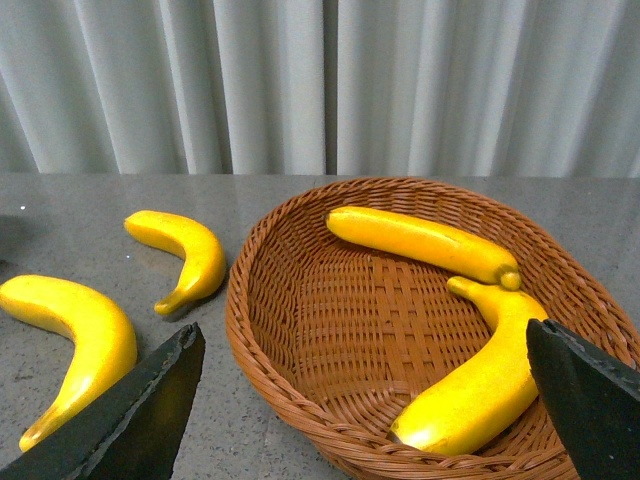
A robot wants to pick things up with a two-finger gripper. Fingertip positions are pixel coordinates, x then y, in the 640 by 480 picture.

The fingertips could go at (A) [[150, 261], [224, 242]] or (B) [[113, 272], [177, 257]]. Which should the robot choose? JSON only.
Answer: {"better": "A", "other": "finger_hits_object"}

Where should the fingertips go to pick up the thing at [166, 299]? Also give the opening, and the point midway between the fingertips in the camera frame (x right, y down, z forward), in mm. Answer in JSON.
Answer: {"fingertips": [[149, 265], [230, 241]], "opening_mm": 87, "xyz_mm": [-138, 9, 424]}

